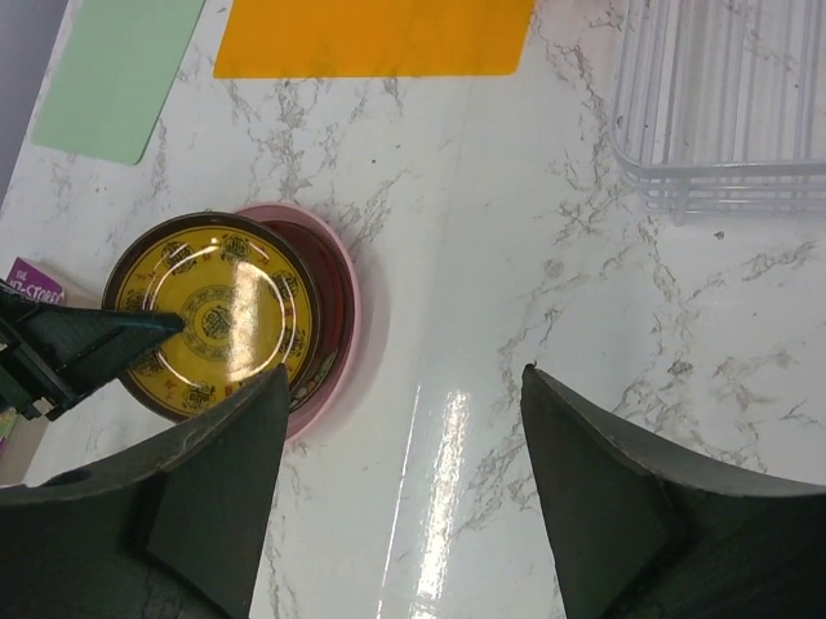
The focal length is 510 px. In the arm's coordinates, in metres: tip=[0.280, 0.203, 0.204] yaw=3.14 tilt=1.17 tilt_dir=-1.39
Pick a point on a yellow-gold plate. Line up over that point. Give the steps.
Yellow-gold plate: pixel (216, 270)
Going straight down, the gripper lands at: (528, 416)
Gap right in the image ≈ -0.200 m
Gap up in the image ≈ 0.106 m
Image right, in the arm's axes = (cos(yaw), sin(yaw)) = (cos(3.14), sin(3.14)) = (-1.000, 0.002)
Image up, in the arm's axes = (-sin(yaw), cos(yaw)) = (-0.002, -1.000)
Move = gap right × image right + gap up × image up = -0.200 × (-1.000, 0.002) + 0.106 × (-0.002, -1.000) = (0.200, -0.106) m
New position = tip + move = (0.280, 0.203) + (0.200, -0.106) = (0.480, 0.097) m
Distance to move = √(0.200² + (-0.106)²) = 0.226 m
Already lined up (within 0.02 m)? 0.226 ≥ 0.02, so no
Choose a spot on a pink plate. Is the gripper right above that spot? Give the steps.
Pink plate: pixel (271, 212)
Going straight down, the gripper lands at: (528, 416)
Gap right in the image ≈ -0.183 m
Gap up in the image ≈ 0.163 m
Image right, in the arm's axes = (cos(yaw), sin(yaw)) = (cos(3.14), sin(3.14)) = (-1.000, 0.002)
Image up, in the arm's axes = (-sin(yaw), cos(yaw)) = (-0.002, -1.000)
Move = gap right × image right + gap up × image up = -0.183 × (-1.000, 0.002) + 0.163 × (-0.002, -1.000) = (0.183, -0.163) m
New position = tip + move = (0.280, 0.203) + (0.183, -0.163) = (0.463, 0.040) m
Distance to move = √(0.183² + (-0.163)²) = 0.245 m
Lined up (within 0.02 m)? 0.245 ≥ 0.02, so no
